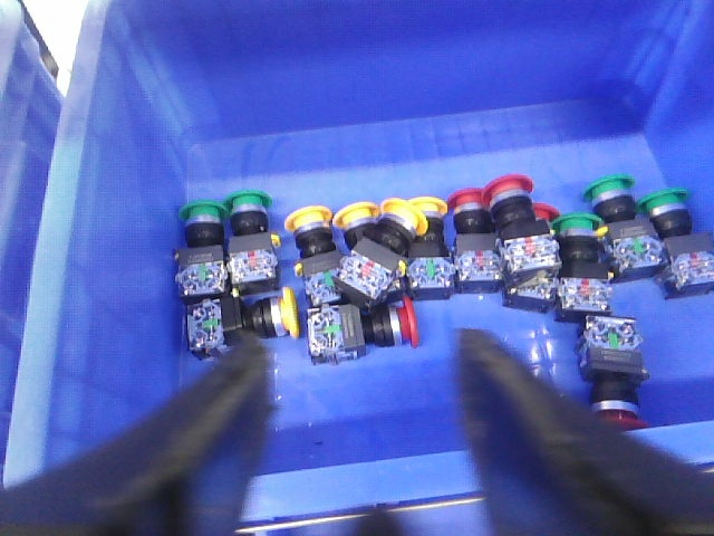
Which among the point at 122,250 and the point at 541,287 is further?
the point at 541,287

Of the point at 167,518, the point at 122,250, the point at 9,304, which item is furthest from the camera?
the point at 122,250

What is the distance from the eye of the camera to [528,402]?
0.296 ft

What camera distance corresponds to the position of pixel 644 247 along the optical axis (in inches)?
15.69

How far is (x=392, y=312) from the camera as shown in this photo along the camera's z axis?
383 mm

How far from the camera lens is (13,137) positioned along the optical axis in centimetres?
32.2

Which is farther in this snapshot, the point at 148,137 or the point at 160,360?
the point at 148,137

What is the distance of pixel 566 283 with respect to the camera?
391mm

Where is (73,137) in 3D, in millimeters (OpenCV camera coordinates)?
(-153, -57, 296)

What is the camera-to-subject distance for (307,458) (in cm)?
37.1

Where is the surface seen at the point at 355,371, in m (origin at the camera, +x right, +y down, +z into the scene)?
(-0.002, 0.092, 0.395)

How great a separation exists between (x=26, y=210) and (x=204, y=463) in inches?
11.56

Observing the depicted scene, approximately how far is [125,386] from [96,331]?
42 mm

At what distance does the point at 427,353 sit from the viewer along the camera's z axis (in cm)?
40.1

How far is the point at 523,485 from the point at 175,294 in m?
0.35

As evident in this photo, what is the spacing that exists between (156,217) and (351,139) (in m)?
0.19

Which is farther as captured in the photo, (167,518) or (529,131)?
(529,131)

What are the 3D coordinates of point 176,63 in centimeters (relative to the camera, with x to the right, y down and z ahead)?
(-13.3, -13.3, 40.6)

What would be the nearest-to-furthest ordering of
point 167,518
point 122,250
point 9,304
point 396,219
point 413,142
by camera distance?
point 167,518 → point 9,304 → point 122,250 → point 396,219 → point 413,142

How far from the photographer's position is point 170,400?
3.75 inches

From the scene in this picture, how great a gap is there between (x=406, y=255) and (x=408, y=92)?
0.15m

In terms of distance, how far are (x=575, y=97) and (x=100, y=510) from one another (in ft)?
1.69

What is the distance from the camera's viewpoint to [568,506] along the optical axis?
0.08m
